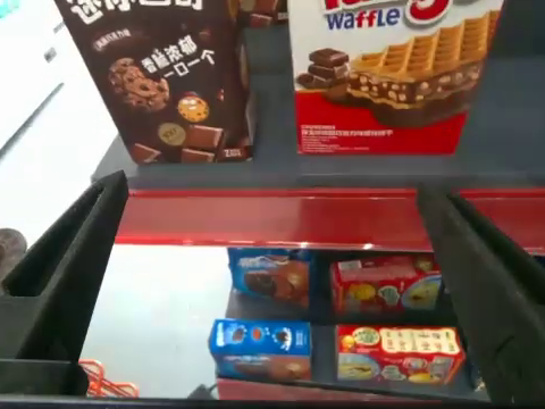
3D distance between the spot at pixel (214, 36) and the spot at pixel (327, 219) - 11 cm
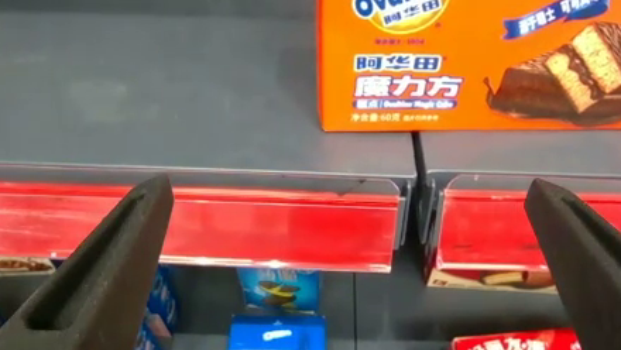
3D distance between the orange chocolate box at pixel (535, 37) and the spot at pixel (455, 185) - 7 cm
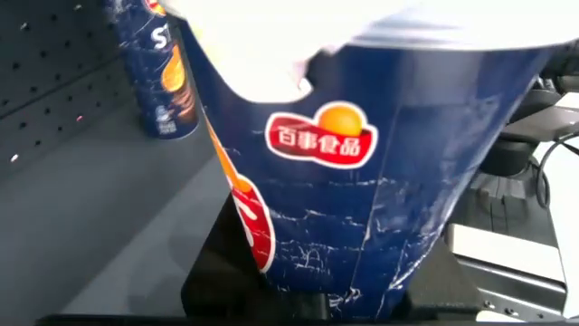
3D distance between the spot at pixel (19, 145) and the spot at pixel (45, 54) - 9 cm
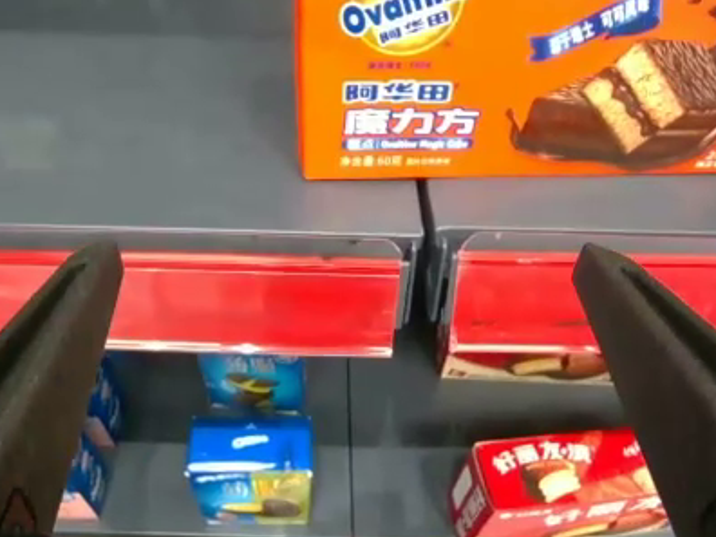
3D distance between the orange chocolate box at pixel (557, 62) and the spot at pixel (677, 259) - 8 cm
